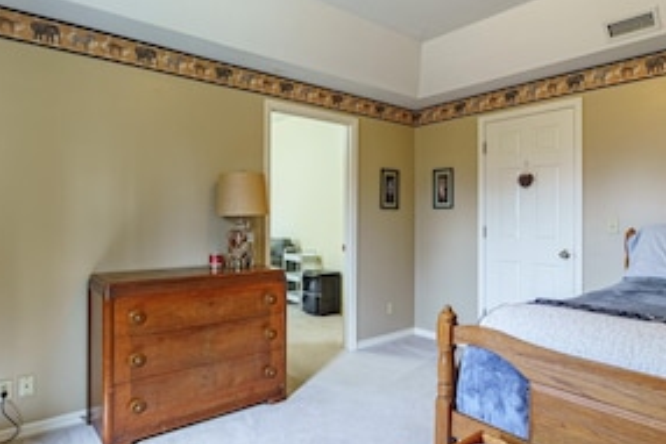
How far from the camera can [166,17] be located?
106 inches

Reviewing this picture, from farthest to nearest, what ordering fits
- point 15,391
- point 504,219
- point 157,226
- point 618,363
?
point 504,219 → point 157,226 → point 15,391 → point 618,363

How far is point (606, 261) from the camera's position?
3.22 m

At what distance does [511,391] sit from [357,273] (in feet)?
8.34

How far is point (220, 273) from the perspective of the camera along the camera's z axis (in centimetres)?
283

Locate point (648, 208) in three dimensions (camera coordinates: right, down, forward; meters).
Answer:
(2.15, -0.10, 3.01)

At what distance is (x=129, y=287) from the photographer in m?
2.41

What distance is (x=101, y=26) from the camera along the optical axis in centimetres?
275

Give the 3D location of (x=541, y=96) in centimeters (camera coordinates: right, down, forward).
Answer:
(167, -100, 357)

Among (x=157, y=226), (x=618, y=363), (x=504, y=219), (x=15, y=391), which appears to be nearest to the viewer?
(x=618, y=363)

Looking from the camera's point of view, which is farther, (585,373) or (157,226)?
(157,226)

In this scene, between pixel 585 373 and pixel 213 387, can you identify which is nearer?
pixel 585 373

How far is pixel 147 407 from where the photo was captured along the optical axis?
8.24 ft

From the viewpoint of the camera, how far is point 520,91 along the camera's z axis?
3697mm

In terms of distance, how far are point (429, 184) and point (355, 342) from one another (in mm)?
1652

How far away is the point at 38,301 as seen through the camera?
2.67m

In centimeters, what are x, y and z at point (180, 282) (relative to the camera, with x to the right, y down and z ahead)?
(-81, 33, 258)

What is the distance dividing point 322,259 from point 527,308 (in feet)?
14.8

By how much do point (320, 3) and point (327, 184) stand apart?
2.97m

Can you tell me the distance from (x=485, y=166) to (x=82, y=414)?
11.2ft

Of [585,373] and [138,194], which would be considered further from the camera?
[138,194]

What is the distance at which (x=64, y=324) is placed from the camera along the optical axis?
2.75 m

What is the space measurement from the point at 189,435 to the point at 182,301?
733mm
